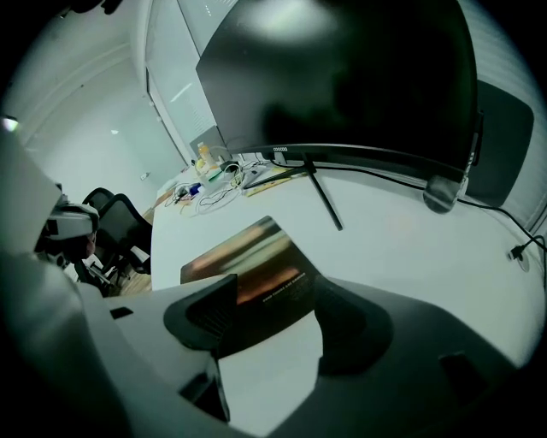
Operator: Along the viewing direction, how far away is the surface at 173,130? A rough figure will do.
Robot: 143 cm.
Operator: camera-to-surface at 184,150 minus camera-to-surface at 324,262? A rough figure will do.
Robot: 149 cm.
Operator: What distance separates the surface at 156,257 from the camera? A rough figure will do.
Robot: 32 cm.
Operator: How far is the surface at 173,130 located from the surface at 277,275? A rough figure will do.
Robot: 235 cm.
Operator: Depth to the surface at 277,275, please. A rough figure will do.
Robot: 18 cm.
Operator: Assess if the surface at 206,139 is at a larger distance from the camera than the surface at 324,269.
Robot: Yes.
